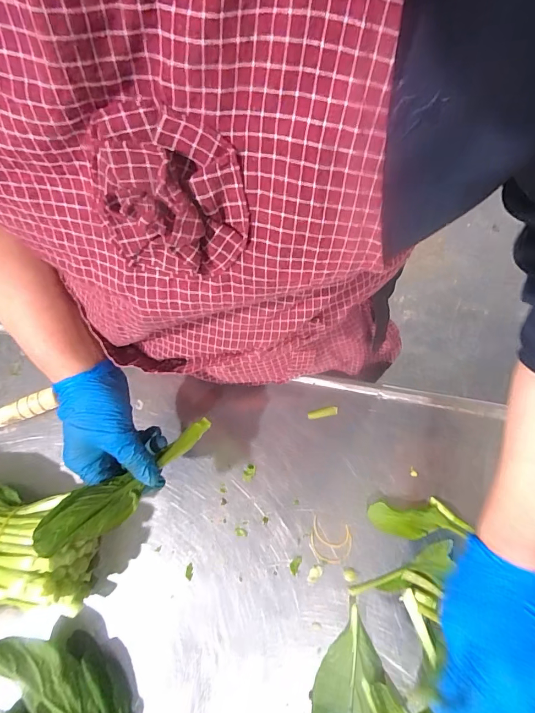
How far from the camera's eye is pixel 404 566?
42.2 cm

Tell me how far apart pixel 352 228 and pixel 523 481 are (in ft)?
0.74

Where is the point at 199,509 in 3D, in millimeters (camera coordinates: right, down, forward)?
(-76, 172, 458)

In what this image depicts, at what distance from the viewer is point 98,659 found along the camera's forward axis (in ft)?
1.34

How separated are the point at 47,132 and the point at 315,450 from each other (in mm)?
396

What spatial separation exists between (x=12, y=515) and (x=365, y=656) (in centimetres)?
37.2

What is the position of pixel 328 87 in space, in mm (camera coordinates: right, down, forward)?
(21, -94, 143)

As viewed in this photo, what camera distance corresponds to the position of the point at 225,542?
444 mm

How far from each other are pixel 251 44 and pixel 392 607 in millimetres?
466

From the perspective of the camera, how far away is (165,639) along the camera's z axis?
418mm

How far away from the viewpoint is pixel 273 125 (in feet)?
0.51

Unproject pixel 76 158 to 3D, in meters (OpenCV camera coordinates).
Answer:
(-0.084, -0.087, 0.180)

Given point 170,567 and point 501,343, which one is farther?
point 501,343

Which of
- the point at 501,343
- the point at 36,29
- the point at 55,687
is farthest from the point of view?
the point at 501,343

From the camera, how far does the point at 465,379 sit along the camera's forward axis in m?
1.34

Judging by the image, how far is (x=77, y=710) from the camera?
14.82 inches

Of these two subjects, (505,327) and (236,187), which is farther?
(505,327)

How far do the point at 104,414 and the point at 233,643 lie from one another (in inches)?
10.59

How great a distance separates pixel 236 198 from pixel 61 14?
8.2cm

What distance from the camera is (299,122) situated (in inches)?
6.02

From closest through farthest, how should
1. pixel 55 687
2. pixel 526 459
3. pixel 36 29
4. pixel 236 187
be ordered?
pixel 36 29 < pixel 236 187 < pixel 526 459 < pixel 55 687

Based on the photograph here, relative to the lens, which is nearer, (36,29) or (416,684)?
(36,29)

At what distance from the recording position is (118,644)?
0.42m
